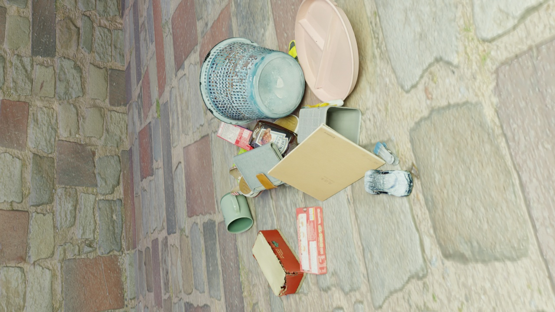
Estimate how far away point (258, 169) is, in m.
0.905
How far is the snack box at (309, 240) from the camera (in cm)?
93.2
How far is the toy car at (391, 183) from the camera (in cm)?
73.4
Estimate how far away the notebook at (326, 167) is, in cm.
81.5
